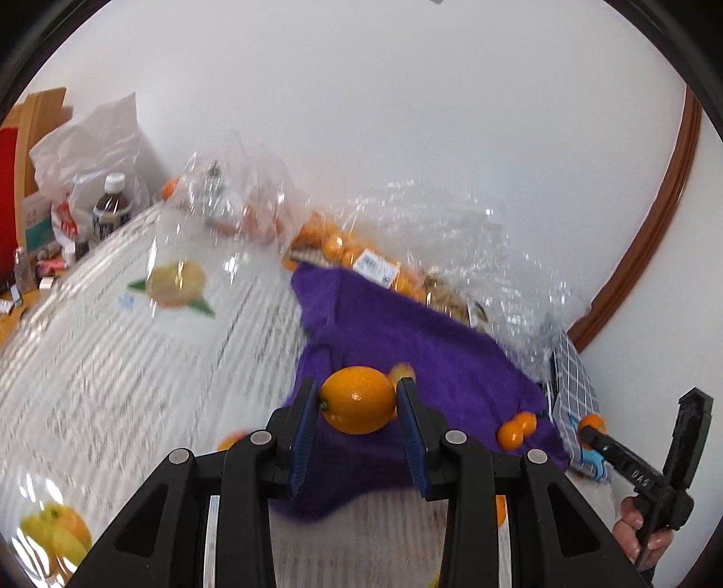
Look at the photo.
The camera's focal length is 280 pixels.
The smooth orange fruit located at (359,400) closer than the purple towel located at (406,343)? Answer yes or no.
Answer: Yes
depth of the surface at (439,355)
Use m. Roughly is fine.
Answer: 0.34 metres from the camera.
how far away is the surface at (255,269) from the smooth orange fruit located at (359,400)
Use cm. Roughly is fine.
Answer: Roughly 23 centimetres.
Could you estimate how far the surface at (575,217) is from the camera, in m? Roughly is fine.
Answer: Roughly 0.45 metres.
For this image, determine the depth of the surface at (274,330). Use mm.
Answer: Depth: 241 millimetres.
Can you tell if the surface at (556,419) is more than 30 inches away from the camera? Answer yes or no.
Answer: No
